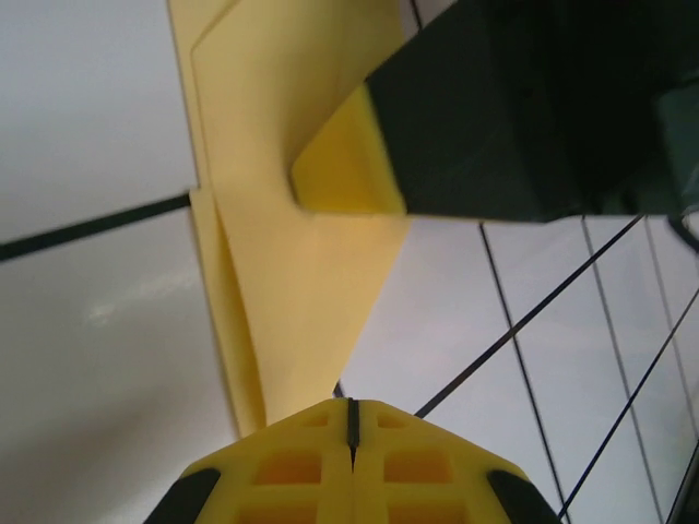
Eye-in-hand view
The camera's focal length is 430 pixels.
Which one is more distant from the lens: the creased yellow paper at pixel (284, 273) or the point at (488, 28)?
The creased yellow paper at pixel (284, 273) is more distant.

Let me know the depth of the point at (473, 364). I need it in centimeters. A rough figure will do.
Somewhere near 18 centimeters.

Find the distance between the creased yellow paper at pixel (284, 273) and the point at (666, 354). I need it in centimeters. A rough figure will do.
That's roughly 34 centimeters.

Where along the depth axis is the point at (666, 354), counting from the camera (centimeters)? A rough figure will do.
Close to 33 centimeters.

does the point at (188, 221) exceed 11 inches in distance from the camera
No

